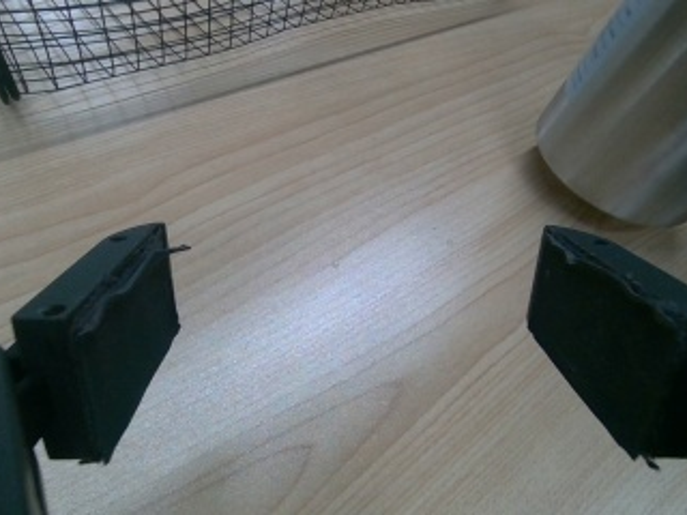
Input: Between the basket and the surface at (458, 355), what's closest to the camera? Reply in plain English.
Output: The surface at (458, 355).
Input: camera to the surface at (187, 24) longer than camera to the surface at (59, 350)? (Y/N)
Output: Y
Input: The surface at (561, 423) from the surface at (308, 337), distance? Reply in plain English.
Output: Estimated: 3.8 inches.
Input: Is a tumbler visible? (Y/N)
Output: Y
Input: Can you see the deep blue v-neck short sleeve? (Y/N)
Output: N
